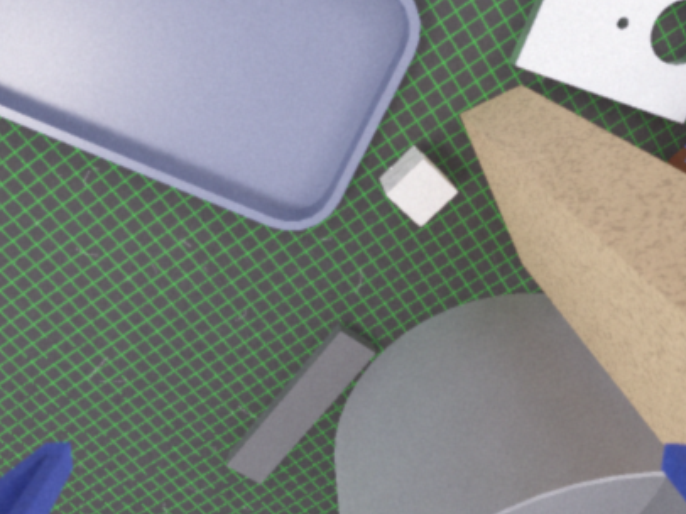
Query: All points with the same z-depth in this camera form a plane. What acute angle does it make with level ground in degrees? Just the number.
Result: 26
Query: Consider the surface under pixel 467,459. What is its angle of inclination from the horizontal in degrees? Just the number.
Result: 90
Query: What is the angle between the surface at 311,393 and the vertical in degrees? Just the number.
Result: 90
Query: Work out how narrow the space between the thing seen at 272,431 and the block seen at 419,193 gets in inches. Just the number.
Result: 3.5
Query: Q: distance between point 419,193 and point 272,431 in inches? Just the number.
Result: 7.7
